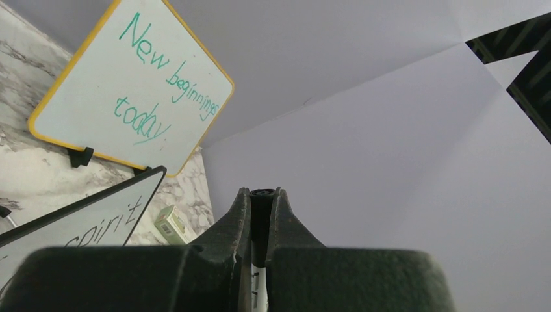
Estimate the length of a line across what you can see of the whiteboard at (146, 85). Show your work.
Physical size ≈ 27.6 cm
Opposite edges: (96, 155), (188, 28)
Size in the image = sqrt((188 - 96)^2 + (155 - 28)^2) = 157 px
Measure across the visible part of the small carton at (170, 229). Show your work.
Physical size ≈ 4.9 cm
Opposite edges: (163, 235), (182, 221)
Size in the image = sqrt((182 - 163)^2 + (235 - 221)^2) = 24 px
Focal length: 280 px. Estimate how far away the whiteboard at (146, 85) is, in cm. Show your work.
Distance = focal length * physical size / size in the image = 280 * 27.6 / 157 = 49.2 cm
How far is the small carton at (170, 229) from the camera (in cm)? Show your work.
Distance = focal length * physical size / size in the image = 280 * 4.9 / 24 = 57.2 cm
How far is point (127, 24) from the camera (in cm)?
41.5
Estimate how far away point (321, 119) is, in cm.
93.2
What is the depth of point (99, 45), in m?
0.398
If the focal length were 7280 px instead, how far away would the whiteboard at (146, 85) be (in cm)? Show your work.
Distance = focal length * physical size / size in the image = 7280 * 27.6 / 157 = 1279.8 cm
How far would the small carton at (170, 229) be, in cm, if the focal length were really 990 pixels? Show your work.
Distance = focal length * physical size / size in the image = 990 * 4.9 / 24 = 202.1 cm
